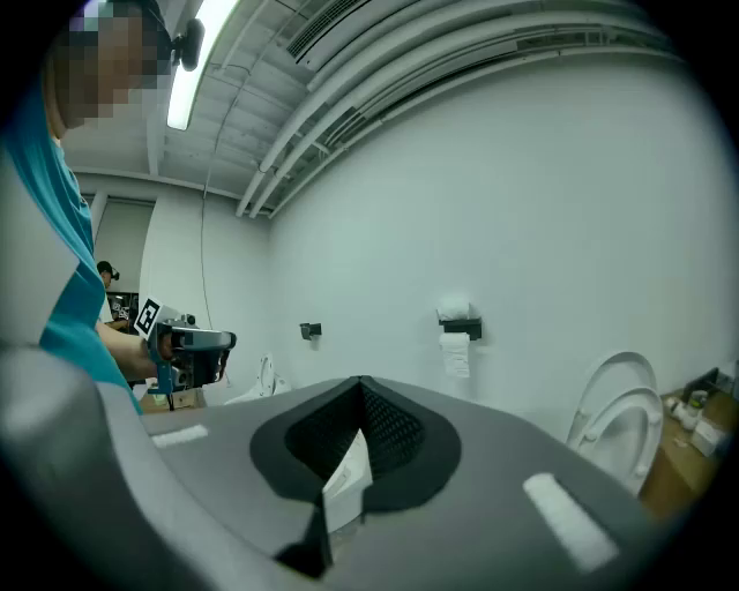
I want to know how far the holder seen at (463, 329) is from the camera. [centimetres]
Looks like 70.2cm.
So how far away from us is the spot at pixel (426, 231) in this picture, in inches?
Around 33.4in.
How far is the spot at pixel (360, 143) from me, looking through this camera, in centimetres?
119.0cm or so.
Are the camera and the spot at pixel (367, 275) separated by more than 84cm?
Yes.
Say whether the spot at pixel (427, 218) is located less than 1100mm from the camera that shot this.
Yes.
